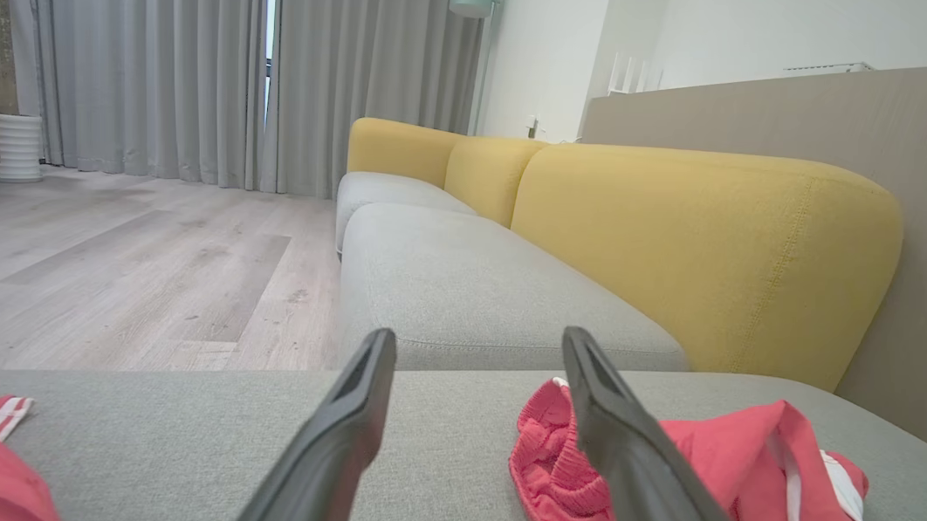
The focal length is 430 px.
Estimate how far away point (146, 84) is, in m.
2.76
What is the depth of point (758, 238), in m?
0.69
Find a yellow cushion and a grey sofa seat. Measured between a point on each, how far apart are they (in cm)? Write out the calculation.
Yellow cushion: at (741, 243), depth ≈ 70.9 cm
Grey sofa seat: at (477, 298), depth ≈ 68.4 cm
Gap across the image ≈ 45.2 cm
Depth gap = 70.9 − 68.4 = 2.5 cm
Distance = √(gap across the image² + depth gap²) = √(45.2² + 2.5²) = 45.3 cm
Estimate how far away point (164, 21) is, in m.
2.67
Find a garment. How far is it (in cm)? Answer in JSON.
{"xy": [765, 469], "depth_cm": 24.2}
